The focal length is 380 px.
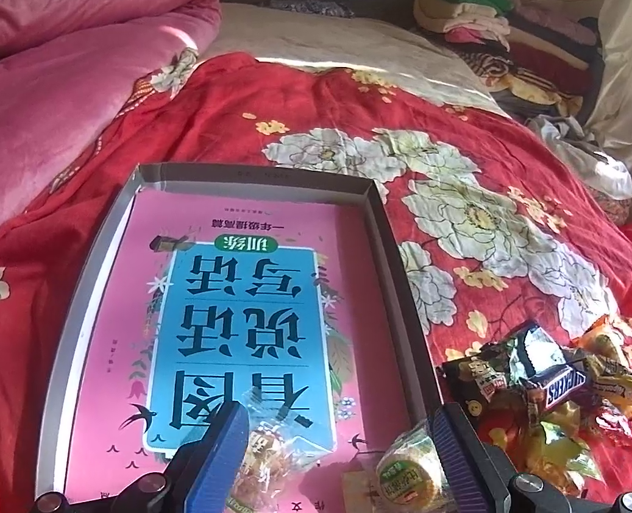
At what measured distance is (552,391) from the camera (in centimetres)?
20.5

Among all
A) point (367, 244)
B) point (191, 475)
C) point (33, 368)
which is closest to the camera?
point (191, 475)

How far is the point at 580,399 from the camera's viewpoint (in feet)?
0.721

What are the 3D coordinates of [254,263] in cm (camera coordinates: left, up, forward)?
(4.8, -0.5, 29.0)

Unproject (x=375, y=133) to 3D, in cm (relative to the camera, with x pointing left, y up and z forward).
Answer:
(-7.8, 17.2, 49.9)

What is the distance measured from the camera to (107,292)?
0.810 ft

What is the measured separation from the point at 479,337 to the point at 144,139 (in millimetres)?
398

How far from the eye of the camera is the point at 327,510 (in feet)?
0.560

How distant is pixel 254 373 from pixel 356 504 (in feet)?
0.332

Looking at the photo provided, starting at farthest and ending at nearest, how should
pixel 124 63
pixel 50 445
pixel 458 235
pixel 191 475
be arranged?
pixel 124 63 → pixel 458 235 → pixel 50 445 → pixel 191 475

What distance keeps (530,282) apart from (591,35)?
1.941m

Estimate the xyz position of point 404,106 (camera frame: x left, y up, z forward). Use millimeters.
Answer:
(-145, 260, 594)

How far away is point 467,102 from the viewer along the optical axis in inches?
31.05

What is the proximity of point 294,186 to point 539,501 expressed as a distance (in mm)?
321

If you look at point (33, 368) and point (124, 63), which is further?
point (124, 63)

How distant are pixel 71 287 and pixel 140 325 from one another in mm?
76

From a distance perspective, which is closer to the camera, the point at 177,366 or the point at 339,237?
the point at 177,366

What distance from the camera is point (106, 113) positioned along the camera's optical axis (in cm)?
40.1

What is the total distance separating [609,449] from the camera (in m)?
0.208

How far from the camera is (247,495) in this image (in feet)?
0.486

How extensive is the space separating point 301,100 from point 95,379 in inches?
18.99

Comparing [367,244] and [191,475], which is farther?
[367,244]

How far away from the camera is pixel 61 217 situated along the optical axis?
26.1cm
